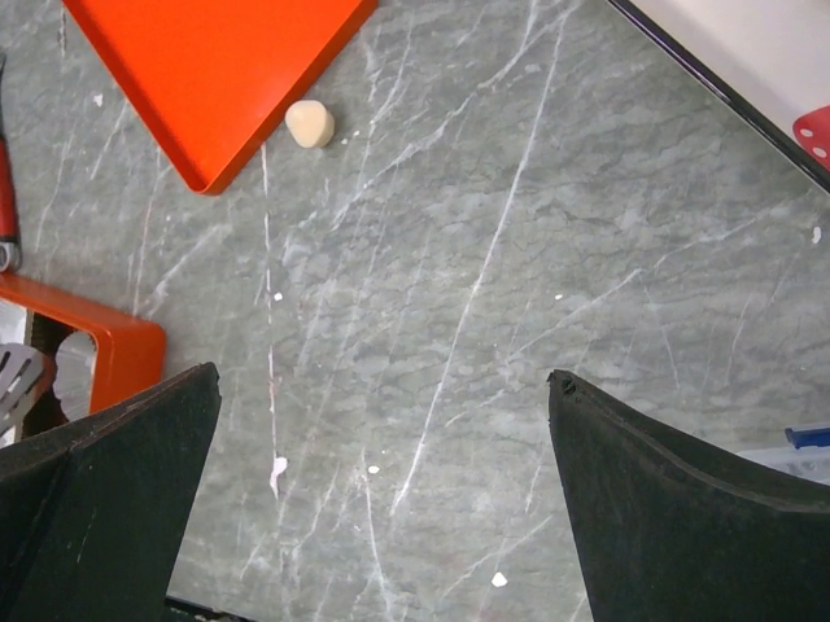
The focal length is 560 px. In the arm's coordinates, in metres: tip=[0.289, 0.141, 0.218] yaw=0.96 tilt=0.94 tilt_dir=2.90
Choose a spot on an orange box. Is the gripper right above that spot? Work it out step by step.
Orange box: at (129, 337)
Spot straight below the gripper: (548, 335)
Error right in the image ≈ -0.315 m
Error up in the image ≈ -0.008 m
Image right, in the arm's axes = (cos(yaw), sin(yaw)) = (cos(0.96), sin(0.96)) = (0.574, 0.819)
Image up, in the arm's axes = (-sin(yaw), cos(yaw)) = (-0.819, 0.574)
Move = error right · image right + error up · image up = -0.315 · (0.574, 0.819) + (-0.008) · (-0.819, 0.574) = (-0.174, -0.263) m
Target = tip + move = (0.289, 0.141) + (-0.174, -0.263) = (0.115, -0.122) m
Distance to move = √((-0.174)² + (-0.263)²) = 0.315 m
Lined up (within 0.02 m)? 0.315 ≥ 0.02, so no
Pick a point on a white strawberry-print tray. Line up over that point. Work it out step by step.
White strawberry-print tray: at (828, 61)
Spot straight below the gripper: (548, 335)
Error right in the image ≈ 0.135 m
Error up in the image ≈ 0.137 m
Image right, in the arm's axes = (cos(yaw), sin(yaw)) = (cos(0.96), sin(0.96)) = (0.574, 0.819)
Image up, in the arm's axes = (-sin(yaw), cos(yaw)) = (-0.819, 0.574)
Move = error right · image right + error up · image up = 0.135 · (0.574, 0.819) + 0.137 · (-0.819, 0.574) = (-0.035, 0.189) m
Target = tip + move = (0.289, 0.141) + (-0.035, 0.189) = (0.254, 0.330) m
Distance to move = √((-0.035)² + 0.189²) = 0.192 m
Already lined up (within 0.02 m)? 0.192 ≥ 0.02, so no
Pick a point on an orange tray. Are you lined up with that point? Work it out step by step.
Orange tray: at (213, 61)
Spot straight below the gripper: (548, 335)
Error right in the image ≈ -0.255 m
Error up in the image ≈ 0.206 m
Image right, in the arm's axes = (cos(yaw), sin(yaw)) = (cos(0.96), sin(0.96)) = (0.574, 0.819)
Image up, in the arm's axes = (-sin(yaw), cos(yaw)) = (-0.819, 0.574)
Move = error right · image right + error up · image up = -0.255 · (0.574, 0.819) + 0.206 · (-0.819, 0.574) = (-0.315, -0.091) m
Target = tip + move = (0.289, 0.141) + (-0.315, -0.091) = (-0.026, 0.050) m
Distance to move = √((-0.315)² + (-0.091)²) = 0.328 m
Lined up (within 0.02 m)? 0.328 ≥ 0.02, so no
